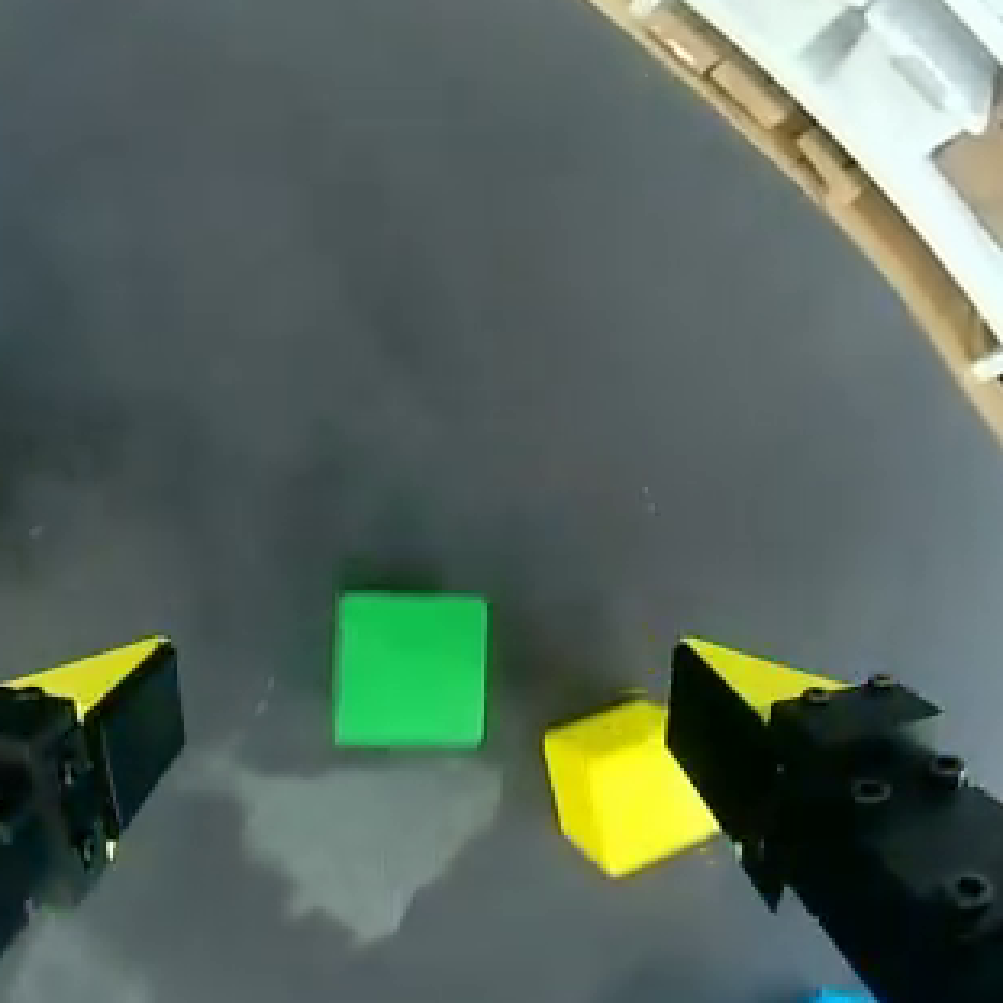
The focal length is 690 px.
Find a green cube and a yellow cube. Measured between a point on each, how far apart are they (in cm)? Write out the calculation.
Green cube: at (407, 669), depth: about 12.4 cm
Yellow cube: at (633, 785), depth: about 12.4 cm
Offset across the image: about 5.4 cm
Depth offset = 12.4 - 12.4 = 0.0 cm
Distance = sqrt(offset across the image^2 + depth offset^2) = sqrt(5.4^2 + 0.0^2) = 5.4 cm
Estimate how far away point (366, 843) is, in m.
0.138
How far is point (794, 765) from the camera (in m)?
0.065
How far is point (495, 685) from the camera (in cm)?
15.3
